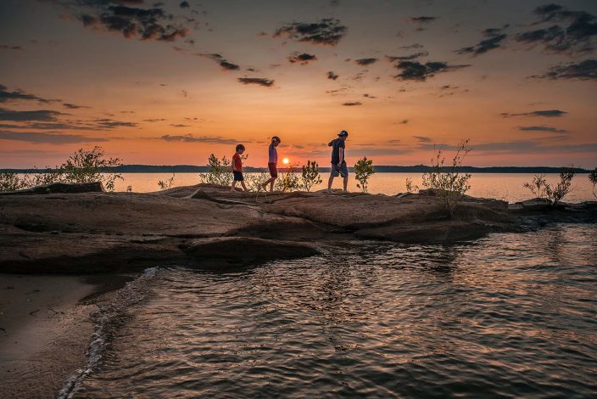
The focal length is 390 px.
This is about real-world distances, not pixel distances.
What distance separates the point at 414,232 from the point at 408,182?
18.7 metres

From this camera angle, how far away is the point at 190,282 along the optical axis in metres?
10.6

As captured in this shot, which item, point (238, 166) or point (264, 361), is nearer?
point (264, 361)

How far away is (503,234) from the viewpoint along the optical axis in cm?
1942

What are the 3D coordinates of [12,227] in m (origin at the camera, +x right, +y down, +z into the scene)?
(-8.94, 0.86, 12.10)

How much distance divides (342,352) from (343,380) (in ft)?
2.77

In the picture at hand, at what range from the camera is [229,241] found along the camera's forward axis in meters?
13.4

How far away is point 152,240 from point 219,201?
23.1 ft

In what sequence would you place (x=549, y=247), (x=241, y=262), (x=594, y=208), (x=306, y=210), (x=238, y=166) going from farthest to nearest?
(x=594, y=208)
(x=238, y=166)
(x=306, y=210)
(x=549, y=247)
(x=241, y=262)

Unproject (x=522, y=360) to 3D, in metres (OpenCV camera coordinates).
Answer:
(3.58, 2.56, 6.18)

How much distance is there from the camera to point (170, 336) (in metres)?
6.88

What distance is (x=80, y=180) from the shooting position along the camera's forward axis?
23.2 meters

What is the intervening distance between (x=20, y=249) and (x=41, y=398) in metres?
6.93

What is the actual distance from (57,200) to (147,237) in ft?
13.5

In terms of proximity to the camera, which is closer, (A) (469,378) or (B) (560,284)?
(A) (469,378)

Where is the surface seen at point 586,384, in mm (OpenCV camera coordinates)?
(4060, 2601, 5461)

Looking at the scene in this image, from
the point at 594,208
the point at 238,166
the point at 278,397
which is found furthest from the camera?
the point at 594,208

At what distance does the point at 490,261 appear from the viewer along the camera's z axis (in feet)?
44.1

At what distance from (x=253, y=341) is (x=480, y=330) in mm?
4260

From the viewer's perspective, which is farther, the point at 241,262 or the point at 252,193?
the point at 252,193

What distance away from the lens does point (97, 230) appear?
43.0ft

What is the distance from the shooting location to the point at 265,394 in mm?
5176

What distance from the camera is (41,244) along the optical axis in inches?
424
